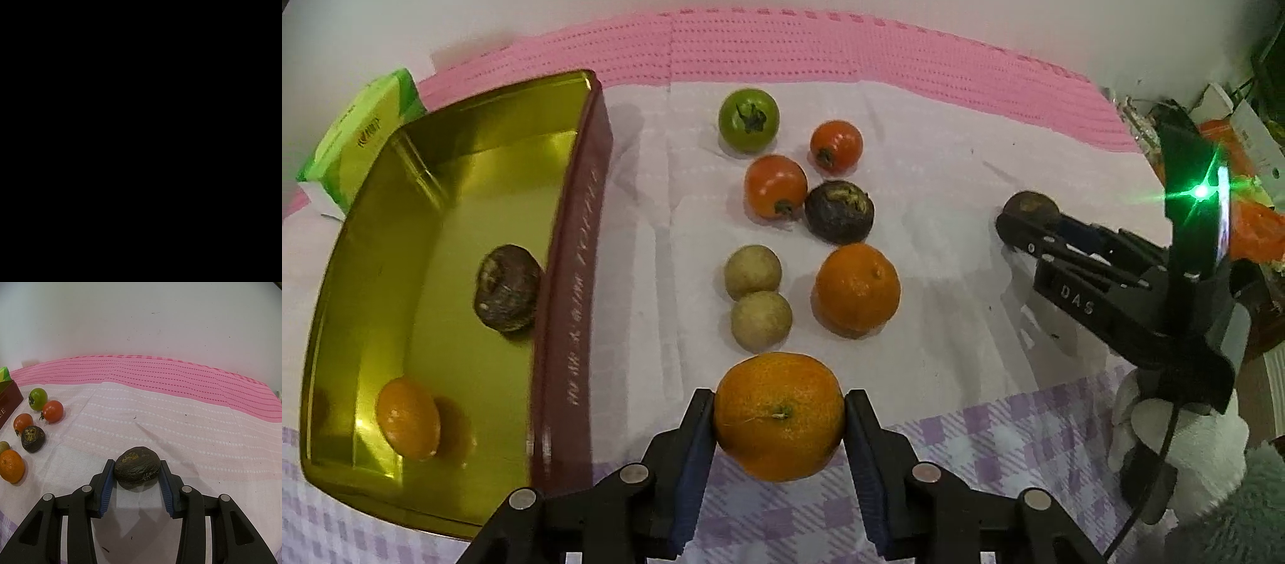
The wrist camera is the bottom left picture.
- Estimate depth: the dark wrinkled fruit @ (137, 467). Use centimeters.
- 10 cm
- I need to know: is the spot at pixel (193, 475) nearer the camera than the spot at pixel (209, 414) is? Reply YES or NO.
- YES
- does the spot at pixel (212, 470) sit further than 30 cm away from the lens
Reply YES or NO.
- NO
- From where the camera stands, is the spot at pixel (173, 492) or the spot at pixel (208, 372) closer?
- the spot at pixel (173, 492)
